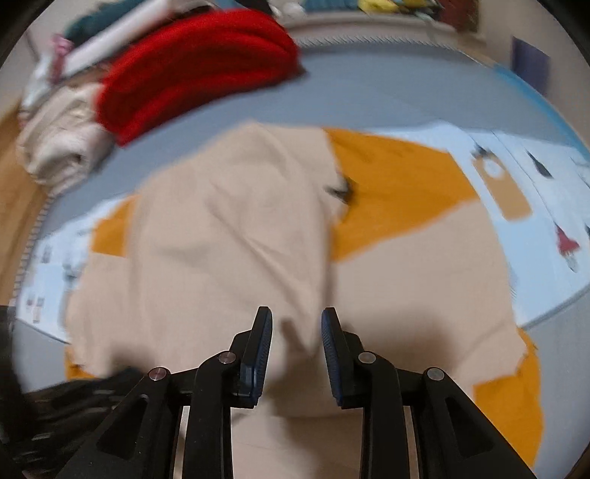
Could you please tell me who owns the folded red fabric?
I'm sorry, but the photo can't tell me who owns it.

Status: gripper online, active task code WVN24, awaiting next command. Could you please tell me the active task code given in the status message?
The task code is WVN24.

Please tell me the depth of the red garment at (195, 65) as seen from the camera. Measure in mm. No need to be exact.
385 mm

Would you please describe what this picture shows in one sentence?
Two black gripper fingers reach toward a beige and mustard cloth spread over a pale printed cloth on a grey surface, with a folded red cloth and other fabrics behind it.

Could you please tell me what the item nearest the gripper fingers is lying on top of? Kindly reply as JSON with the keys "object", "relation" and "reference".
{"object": "beige and mustard cloth", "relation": "on", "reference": "pale cloth with printed pictures"}

